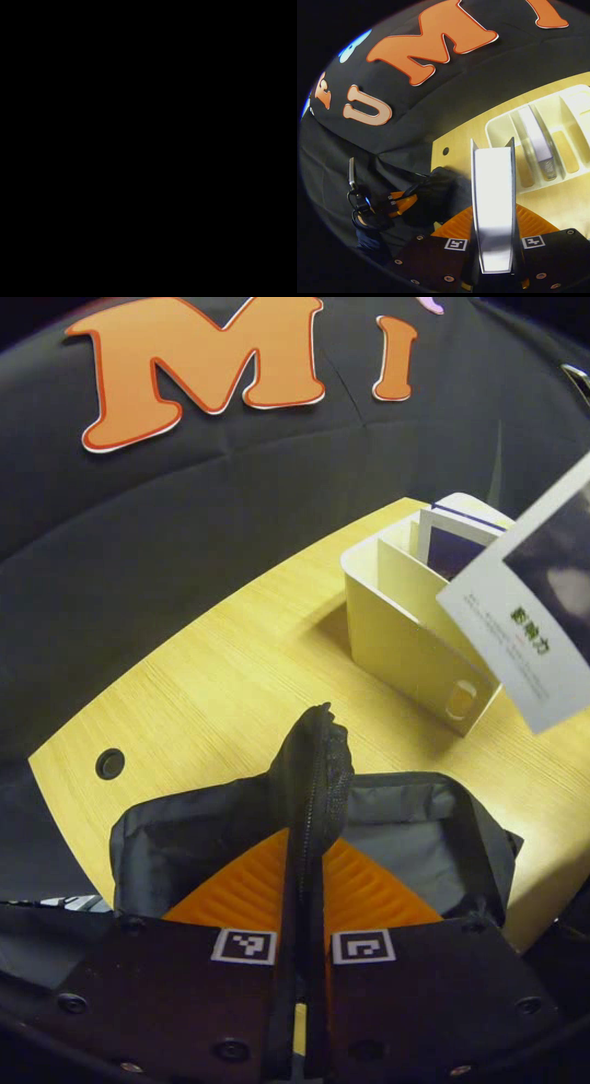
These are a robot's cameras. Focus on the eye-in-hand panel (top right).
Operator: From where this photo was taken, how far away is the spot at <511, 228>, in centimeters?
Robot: 8.6 centimeters
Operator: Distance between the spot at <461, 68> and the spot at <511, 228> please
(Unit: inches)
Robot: 20.8 inches
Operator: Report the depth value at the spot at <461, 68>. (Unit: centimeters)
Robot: 41.2 centimeters
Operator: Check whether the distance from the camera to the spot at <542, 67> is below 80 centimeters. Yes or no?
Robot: yes
